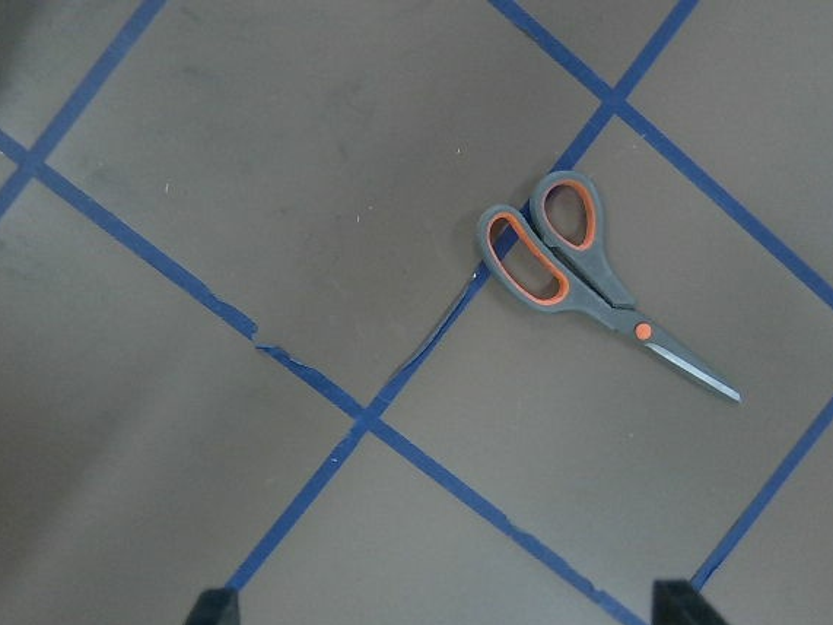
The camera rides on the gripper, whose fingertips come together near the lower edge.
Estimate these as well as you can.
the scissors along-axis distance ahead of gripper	25.6 cm.
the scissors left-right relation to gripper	Right.
